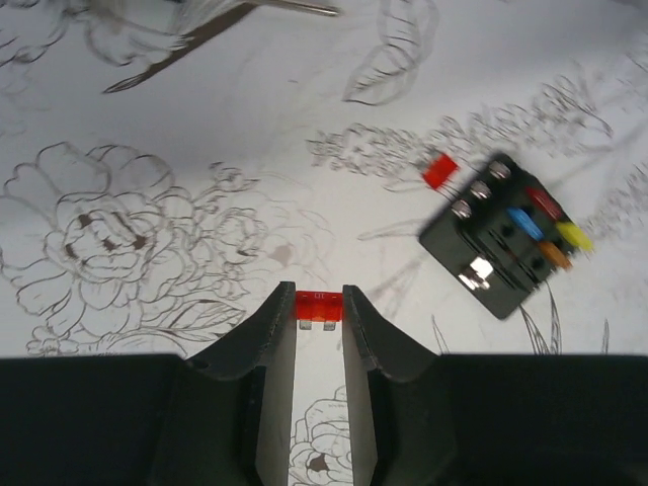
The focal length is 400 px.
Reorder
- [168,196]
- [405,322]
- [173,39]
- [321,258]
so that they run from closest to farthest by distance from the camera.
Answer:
1. [173,39]
2. [168,196]
3. [321,258]
4. [405,322]

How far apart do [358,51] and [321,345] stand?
0.170 meters

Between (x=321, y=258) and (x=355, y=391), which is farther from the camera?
(x=321, y=258)

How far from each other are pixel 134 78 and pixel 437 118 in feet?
0.518

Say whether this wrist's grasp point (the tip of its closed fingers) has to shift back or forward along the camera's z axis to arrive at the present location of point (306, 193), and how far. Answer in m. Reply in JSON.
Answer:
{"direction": "forward", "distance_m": 0.070}

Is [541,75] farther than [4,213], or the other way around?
[541,75]

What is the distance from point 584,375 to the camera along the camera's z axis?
0.033m

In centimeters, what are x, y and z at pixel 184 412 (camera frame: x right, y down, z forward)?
(-1.3, 1.6, 3.6)

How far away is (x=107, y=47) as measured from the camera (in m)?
0.186

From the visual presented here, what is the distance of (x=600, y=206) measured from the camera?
249 mm

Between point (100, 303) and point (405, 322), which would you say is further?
point (405, 322)

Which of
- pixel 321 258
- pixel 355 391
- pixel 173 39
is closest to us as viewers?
pixel 355 391

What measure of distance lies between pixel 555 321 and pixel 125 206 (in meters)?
0.279

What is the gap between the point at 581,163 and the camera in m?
0.239

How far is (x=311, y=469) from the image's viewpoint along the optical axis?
0.898 ft

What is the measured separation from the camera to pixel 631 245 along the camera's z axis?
26.0cm

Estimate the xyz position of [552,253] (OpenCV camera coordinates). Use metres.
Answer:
(0.127, 0.005, 0.219)

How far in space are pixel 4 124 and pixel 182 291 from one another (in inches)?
4.62

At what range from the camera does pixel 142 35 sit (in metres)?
0.187

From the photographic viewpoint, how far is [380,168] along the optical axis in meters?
0.221

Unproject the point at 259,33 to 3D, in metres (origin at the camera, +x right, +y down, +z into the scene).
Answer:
(-0.032, -0.104, 0.194)

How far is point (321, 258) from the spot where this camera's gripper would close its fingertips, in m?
0.082

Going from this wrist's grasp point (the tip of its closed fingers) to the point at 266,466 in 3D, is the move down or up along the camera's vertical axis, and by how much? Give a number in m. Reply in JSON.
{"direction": "down", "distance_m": 0.023}

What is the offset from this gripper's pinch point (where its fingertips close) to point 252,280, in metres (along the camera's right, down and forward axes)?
(-0.035, 0.003, 0.079)

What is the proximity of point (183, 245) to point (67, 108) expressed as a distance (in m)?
0.086

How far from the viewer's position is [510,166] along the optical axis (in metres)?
0.226

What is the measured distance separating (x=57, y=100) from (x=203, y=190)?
0.079 meters
